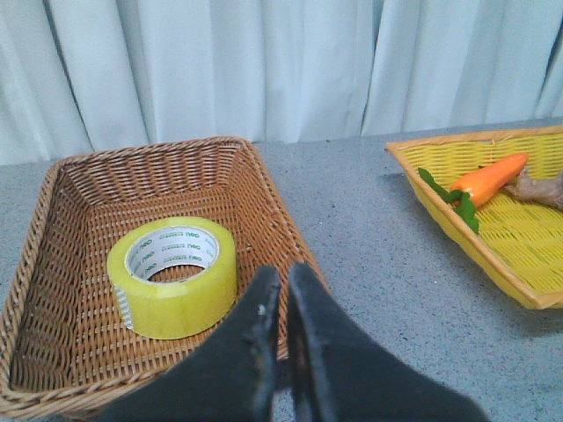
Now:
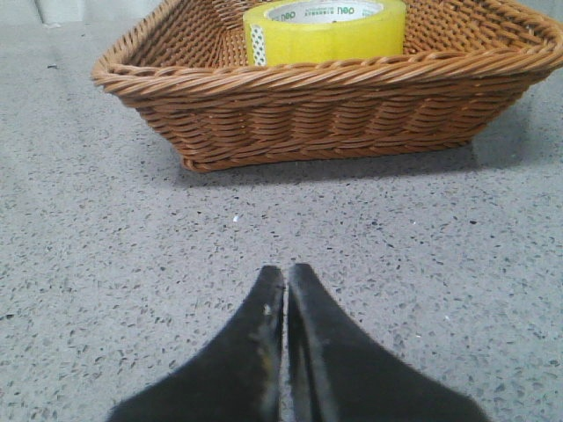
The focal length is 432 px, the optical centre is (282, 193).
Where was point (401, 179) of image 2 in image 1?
hidden
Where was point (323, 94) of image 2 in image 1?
hidden
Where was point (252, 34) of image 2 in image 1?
[117, 296]
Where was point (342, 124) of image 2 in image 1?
hidden
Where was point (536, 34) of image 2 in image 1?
hidden
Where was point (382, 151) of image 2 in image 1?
hidden
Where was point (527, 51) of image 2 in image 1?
hidden
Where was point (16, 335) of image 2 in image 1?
out of view
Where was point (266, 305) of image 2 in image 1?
on the gripper
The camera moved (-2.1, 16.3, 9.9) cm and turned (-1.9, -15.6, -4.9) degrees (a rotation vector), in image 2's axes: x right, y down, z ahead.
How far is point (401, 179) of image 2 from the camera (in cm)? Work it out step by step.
Same point in image 1: hidden, so can't triangulate
Estimated depth ≈ 23.8 cm
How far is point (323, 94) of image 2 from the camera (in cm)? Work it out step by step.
Same point in image 1: hidden, so can't triangulate
Estimated depth ≈ 20.4 cm
